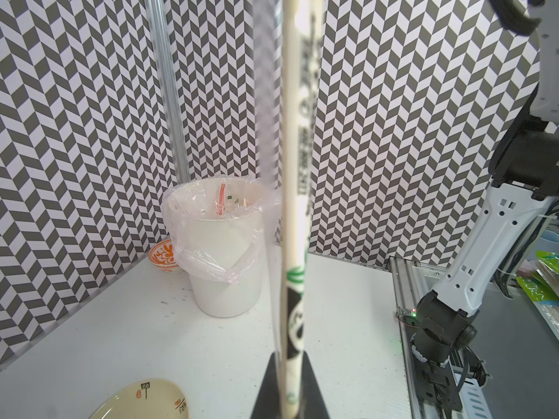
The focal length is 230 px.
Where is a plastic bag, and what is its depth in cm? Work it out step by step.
Position in the image: (218, 239)
Edges: (164, 223), (263, 233)
Apparent size = √((263 - 164)² + (233 - 223)²) = 100 px
Physical size ≈ 17.5 cm
Depth = focal length × physical size / apparent size = 230 × 17.5 / 100 = 40.2 cm
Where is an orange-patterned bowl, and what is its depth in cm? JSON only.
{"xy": [160, 255], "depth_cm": 59.8}
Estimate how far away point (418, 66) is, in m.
0.50
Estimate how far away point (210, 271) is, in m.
0.40
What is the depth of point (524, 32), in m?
0.19
